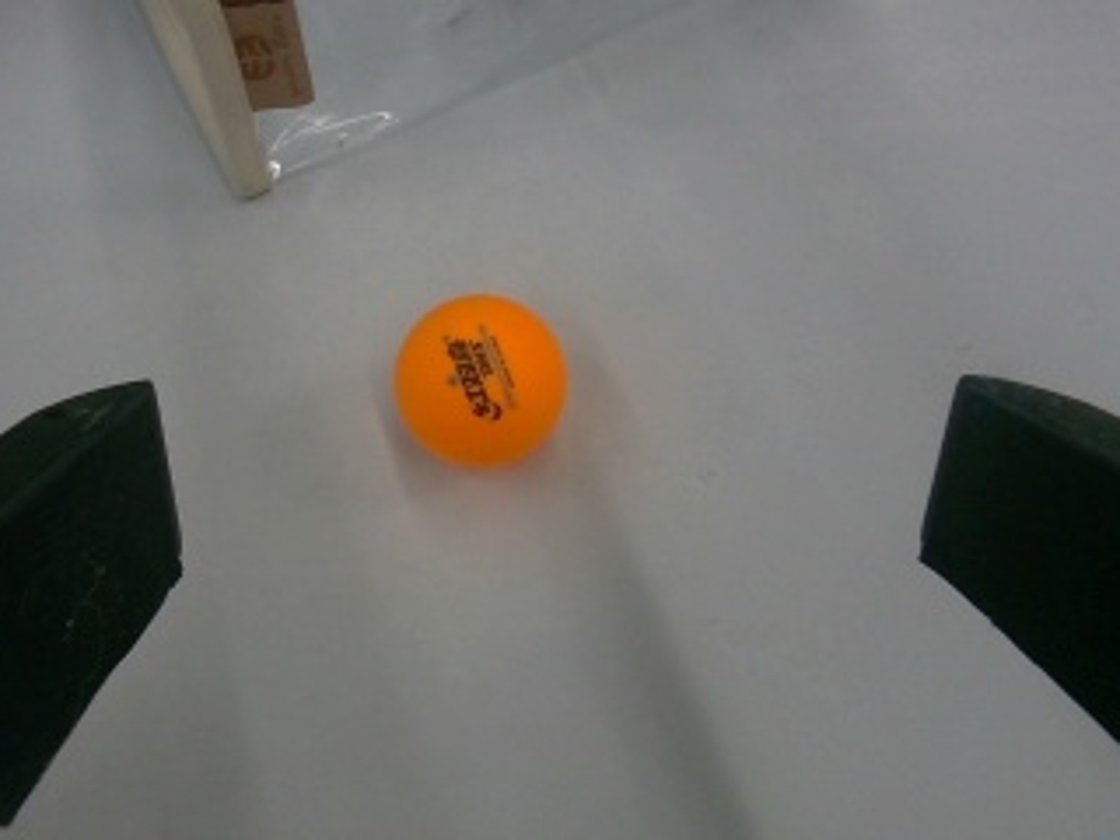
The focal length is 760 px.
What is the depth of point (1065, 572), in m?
0.072
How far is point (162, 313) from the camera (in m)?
0.211
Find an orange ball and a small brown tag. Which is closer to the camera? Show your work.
Orange ball: at (477, 372), depth ~ 15.9 cm
Small brown tag: at (264, 75), depth ~ 19.6 cm
Depths: 15.9 < 19.6
Closer to the camera: orange ball
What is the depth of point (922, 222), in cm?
21.5
